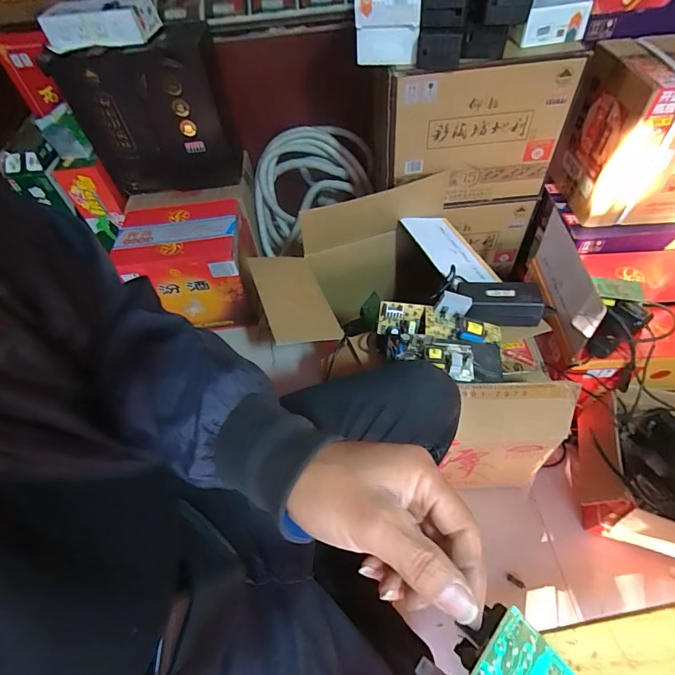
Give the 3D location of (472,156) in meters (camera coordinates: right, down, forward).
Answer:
(0.309, -0.414, 0.923)

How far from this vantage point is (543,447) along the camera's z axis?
2.291ft

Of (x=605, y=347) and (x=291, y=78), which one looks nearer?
(x=605, y=347)

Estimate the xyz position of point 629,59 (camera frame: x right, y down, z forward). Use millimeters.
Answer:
(549, -524, 756)

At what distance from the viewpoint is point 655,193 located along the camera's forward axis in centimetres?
83.5

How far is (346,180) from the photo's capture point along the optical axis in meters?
1.257

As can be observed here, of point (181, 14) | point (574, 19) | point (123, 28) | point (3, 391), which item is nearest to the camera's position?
point (3, 391)

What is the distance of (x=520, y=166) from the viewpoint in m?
0.943

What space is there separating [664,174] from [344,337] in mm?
715

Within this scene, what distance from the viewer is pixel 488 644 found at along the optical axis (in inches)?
8.20

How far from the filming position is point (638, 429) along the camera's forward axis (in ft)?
2.810

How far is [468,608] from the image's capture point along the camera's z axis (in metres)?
0.208

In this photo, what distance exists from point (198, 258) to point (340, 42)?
67.0 cm

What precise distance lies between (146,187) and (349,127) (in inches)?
24.47

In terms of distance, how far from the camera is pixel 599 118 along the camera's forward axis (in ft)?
2.714

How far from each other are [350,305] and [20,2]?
1086 millimetres

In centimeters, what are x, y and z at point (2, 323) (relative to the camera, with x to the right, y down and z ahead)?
(-18.1, -0.7, 21.7)

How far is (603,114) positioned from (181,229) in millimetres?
1010

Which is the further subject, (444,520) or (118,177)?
(118,177)

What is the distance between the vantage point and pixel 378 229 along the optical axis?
0.989 metres

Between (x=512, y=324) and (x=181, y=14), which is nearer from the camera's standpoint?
(x=512, y=324)

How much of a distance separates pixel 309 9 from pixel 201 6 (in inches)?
10.79

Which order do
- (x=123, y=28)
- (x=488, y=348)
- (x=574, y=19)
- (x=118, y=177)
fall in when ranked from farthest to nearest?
(x=118, y=177)
(x=123, y=28)
(x=574, y=19)
(x=488, y=348)
